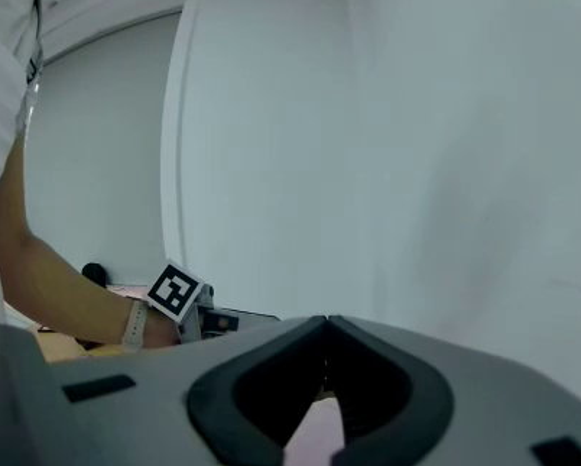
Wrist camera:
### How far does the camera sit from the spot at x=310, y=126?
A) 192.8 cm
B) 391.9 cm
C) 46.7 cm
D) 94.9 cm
D)

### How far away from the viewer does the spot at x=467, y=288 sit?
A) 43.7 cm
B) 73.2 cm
A)

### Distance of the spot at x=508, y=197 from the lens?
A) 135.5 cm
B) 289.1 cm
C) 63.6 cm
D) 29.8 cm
D)

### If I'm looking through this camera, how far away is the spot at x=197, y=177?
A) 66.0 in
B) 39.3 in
B)

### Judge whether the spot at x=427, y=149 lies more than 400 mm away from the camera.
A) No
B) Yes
B)

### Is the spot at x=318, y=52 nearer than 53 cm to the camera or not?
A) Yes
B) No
B)

